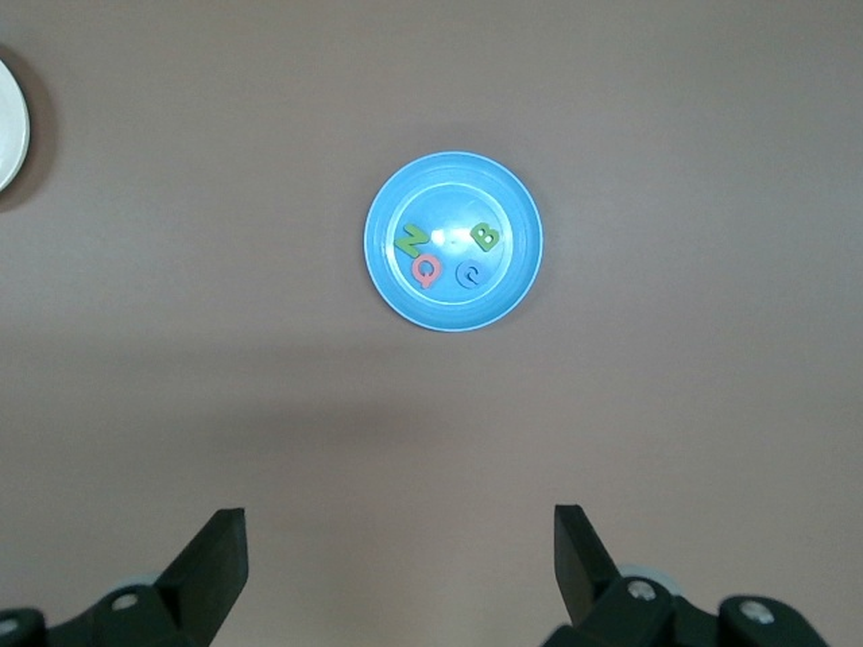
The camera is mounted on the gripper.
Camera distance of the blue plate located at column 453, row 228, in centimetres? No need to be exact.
59 cm
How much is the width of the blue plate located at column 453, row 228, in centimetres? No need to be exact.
20 cm
